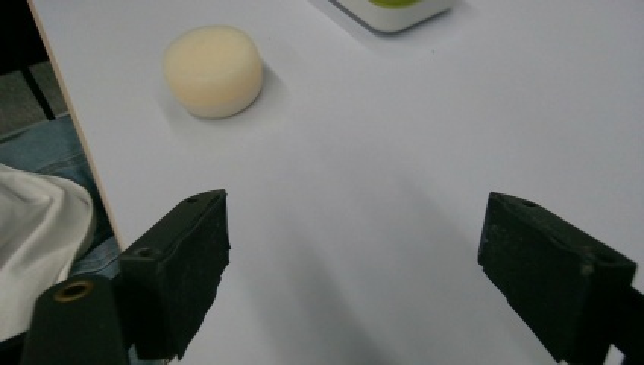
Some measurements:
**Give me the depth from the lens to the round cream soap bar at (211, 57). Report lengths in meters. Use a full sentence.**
The distance between the lens and the round cream soap bar at (211, 57) is 0.211 meters.

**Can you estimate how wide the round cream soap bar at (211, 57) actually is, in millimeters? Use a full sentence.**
The round cream soap bar at (211, 57) is roughly 63 millimeters across.

